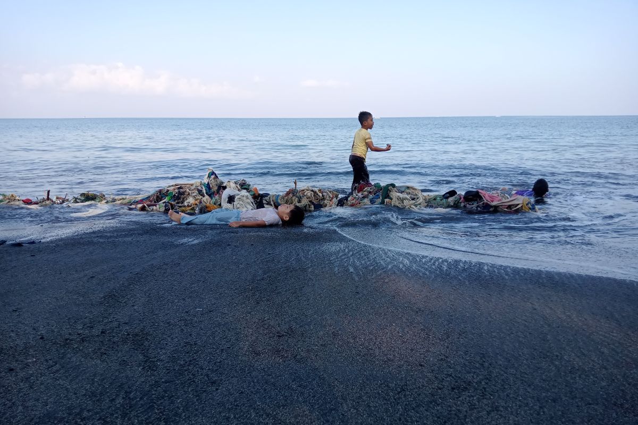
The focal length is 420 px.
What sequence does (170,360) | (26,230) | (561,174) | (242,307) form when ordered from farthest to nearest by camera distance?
(561,174) → (26,230) → (242,307) → (170,360)

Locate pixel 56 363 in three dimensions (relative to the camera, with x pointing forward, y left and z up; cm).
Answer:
(288, 181, -104)

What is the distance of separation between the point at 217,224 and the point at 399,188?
4.47 m

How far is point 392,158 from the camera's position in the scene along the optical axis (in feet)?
85.2

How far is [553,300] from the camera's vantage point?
13.1 feet

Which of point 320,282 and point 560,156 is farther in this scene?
point 560,156

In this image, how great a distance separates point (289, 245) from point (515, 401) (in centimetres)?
397

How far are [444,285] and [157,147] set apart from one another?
33.7 meters

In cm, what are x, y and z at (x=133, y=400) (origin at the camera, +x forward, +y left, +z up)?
(252, 112, -113)

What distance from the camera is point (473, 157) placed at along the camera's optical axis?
24797mm

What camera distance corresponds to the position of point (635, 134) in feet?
153

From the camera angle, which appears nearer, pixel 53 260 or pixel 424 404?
pixel 424 404

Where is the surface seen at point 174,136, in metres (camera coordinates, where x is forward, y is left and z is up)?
(54.47, 18.83, 9.88)

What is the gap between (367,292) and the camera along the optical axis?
13.8 feet

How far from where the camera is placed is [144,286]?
14.3 ft

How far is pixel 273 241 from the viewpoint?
20.8ft

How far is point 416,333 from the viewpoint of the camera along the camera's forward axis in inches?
132

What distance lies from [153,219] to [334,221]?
361 centimetres

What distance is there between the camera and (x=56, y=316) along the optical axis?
3594 millimetres

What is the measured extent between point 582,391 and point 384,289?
1.97 meters

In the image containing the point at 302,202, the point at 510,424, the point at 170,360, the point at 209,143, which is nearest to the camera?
the point at 510,424

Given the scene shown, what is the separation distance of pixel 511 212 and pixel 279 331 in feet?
22.5

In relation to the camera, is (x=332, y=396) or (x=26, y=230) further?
(x=26, y=230)
